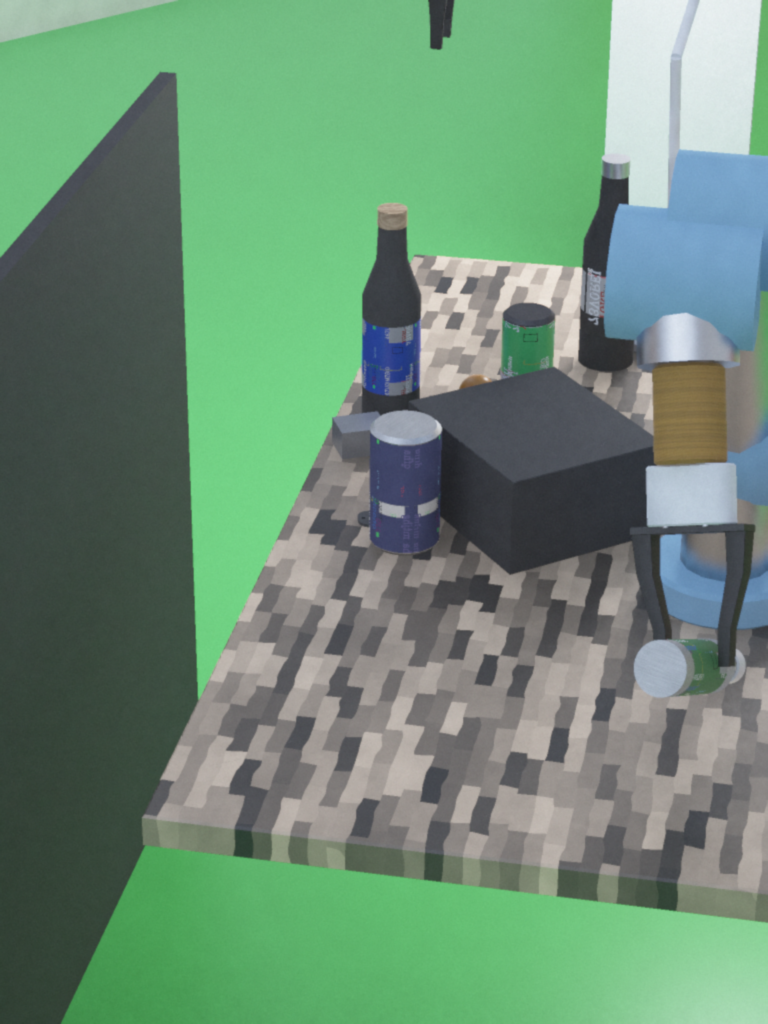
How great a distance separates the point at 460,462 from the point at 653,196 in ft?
6.871

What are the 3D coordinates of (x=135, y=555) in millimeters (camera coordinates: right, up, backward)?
(-295, -52, -2955)

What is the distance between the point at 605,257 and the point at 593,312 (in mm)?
66

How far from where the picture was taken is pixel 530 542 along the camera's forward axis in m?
2.285

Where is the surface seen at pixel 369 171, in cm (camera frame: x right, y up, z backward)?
(-3.0, 71.5, -523.1)

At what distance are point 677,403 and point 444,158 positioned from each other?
11.228 ft

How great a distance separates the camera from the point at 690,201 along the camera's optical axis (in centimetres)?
194.1

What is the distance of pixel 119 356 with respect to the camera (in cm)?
280.5

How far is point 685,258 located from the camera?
6.321ft

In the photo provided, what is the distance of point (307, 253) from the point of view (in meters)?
4.837

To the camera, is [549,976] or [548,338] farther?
[549,976]

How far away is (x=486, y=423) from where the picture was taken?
92.47 inches

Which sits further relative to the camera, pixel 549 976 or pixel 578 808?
pixel 549 976

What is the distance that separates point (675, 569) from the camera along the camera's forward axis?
2.232m

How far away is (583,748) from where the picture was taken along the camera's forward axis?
6.698ft

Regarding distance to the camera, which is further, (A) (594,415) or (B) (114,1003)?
(B) (114,1003)

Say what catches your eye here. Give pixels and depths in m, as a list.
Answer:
- bottle [391, 320]: 2.491 m

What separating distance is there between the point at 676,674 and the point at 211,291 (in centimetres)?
287.8
